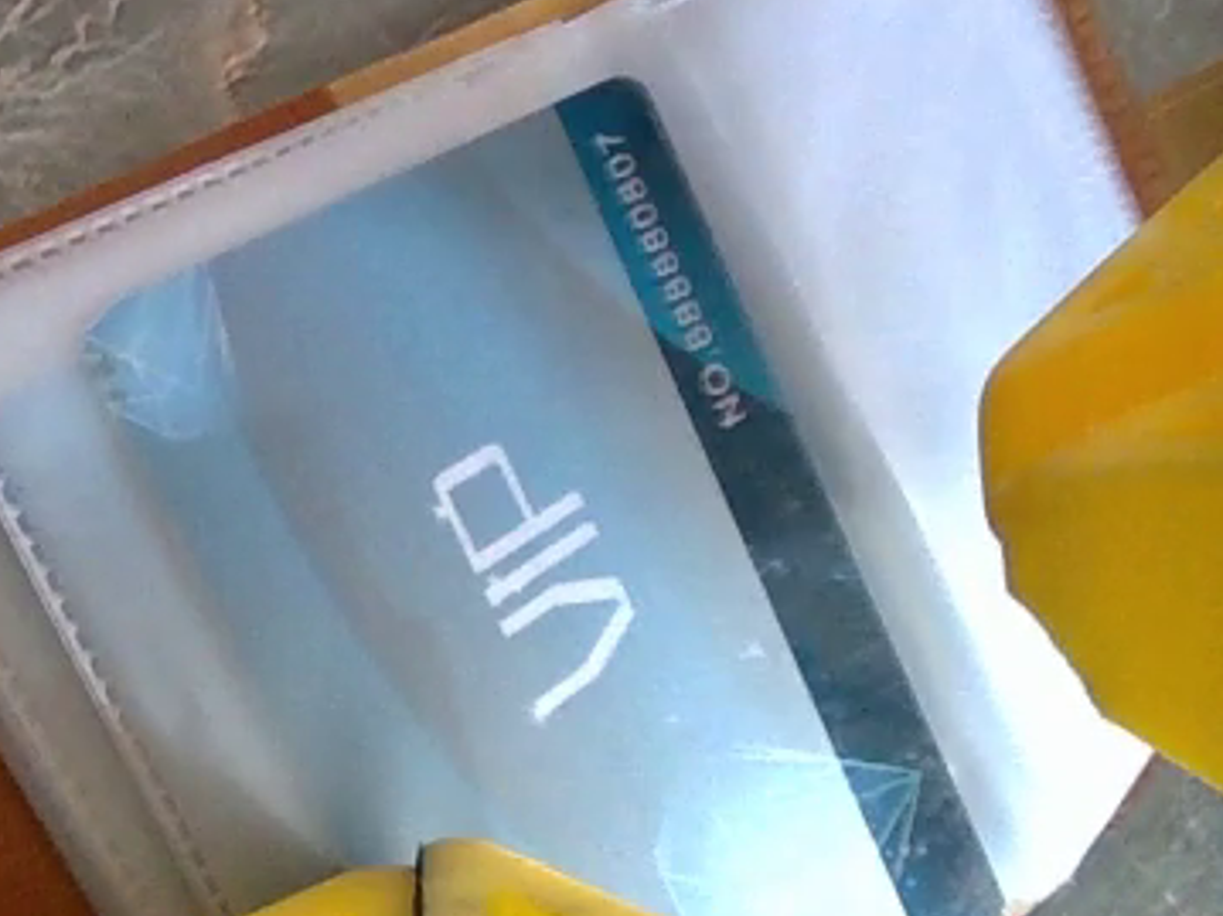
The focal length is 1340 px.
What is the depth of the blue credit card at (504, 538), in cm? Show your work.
Physical span ≈ 6.1 cm
Edge pixels: (351, 196), (672, 910)
Span in the image = √((672 - 351)² + (910 - 196)²) = 783 px
Distance from the camera = focal length × physical span / span in the image = 1340 × 6.1 / 783 = 10.4 cm
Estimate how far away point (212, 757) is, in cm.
9.0
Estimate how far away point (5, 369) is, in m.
0.086
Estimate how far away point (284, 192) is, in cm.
9.7
